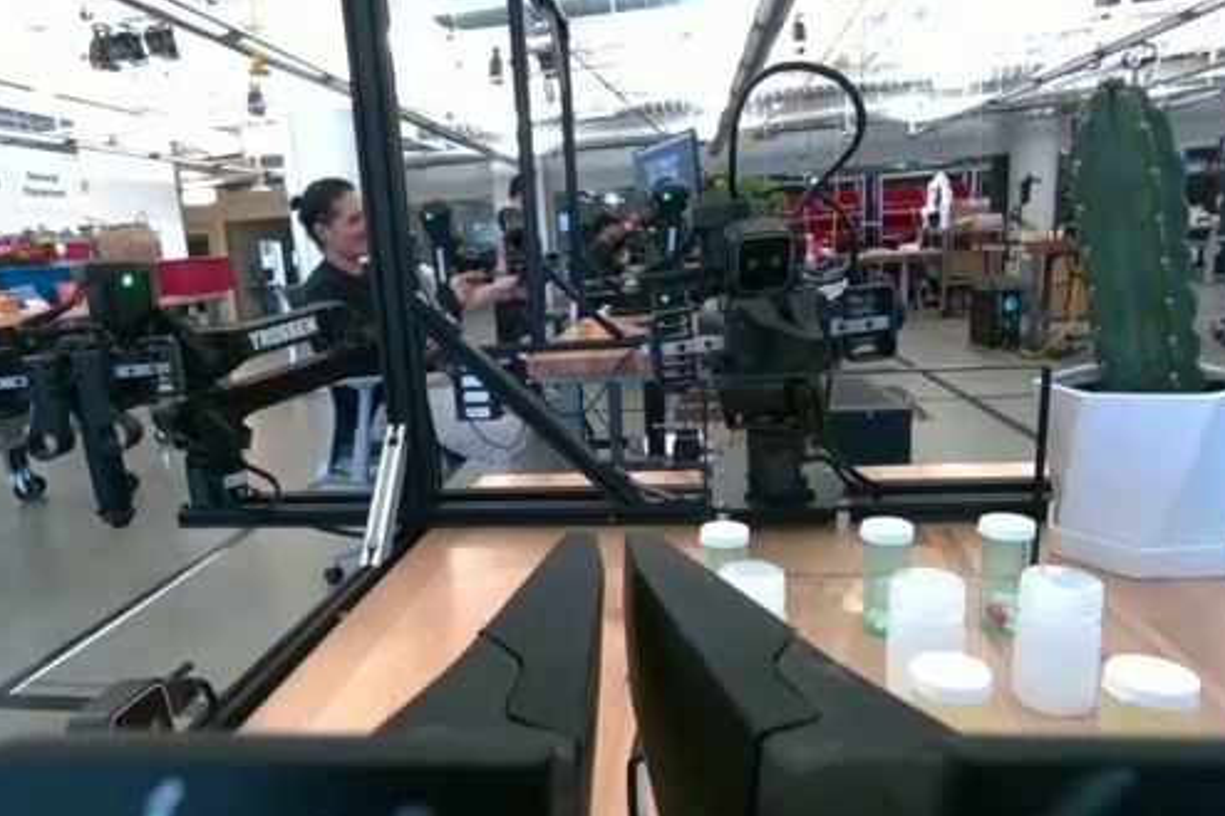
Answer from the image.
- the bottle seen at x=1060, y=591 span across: 4 centimetres
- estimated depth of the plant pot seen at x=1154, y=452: 57 centimetres
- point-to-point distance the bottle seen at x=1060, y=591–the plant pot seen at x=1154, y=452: 31 centimetres
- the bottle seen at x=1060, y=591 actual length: 7 centimetres
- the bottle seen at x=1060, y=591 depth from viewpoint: 35 centimetres
